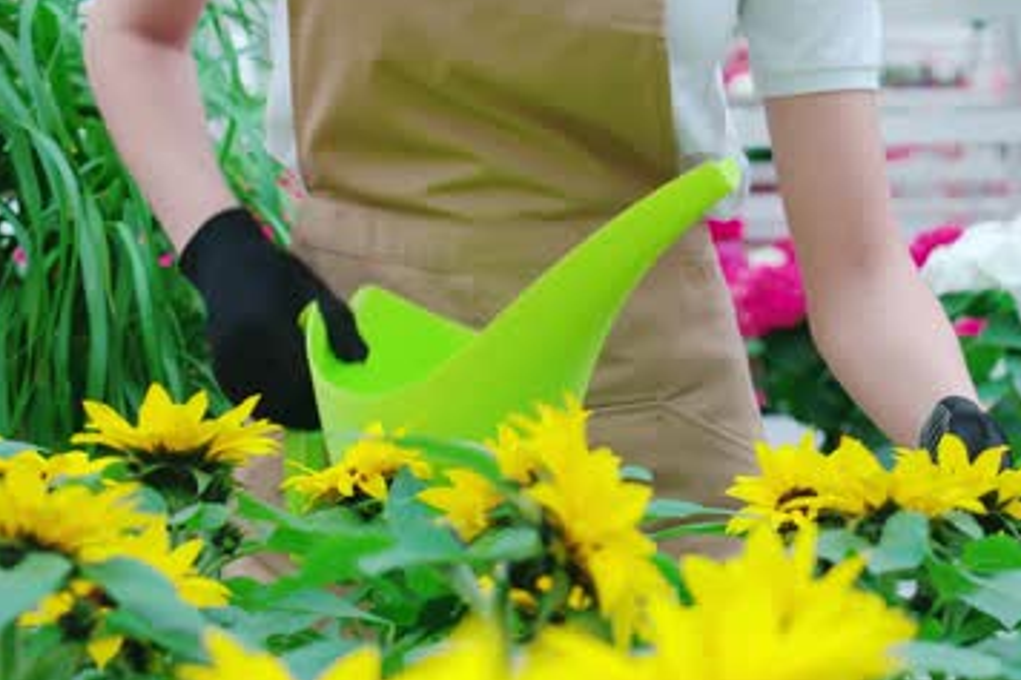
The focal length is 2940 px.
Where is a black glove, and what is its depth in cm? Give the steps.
Pixel: (262, 317)
Edge pixels: (213, 216), (314, 428)
Size in the image = sqrt((314 - 213)**2 + (428 - 216)**2) = 235 px
Real size ~ 14.8 cm
Distance from the camera = focal length * real size / size in the image = 2940 * 14.8 / 235 = 185.2 cm
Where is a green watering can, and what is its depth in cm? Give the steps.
Pixel: (506, 351)
Edge pixels: (288, 449), (735, 185)
Size in the image = sqrt((735 - 288)**2 + (449 - 185)**2) = 519 px
Real size ~ 27.6 cm
Distance from the camera = focal length * real size / size in the image = 2940 * 27.6 / 519 = 156.3 cm
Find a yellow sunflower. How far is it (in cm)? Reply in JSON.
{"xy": [738, 652], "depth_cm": 108.2}
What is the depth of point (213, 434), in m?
1.48
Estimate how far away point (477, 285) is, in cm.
202.8
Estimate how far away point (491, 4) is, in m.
2.02
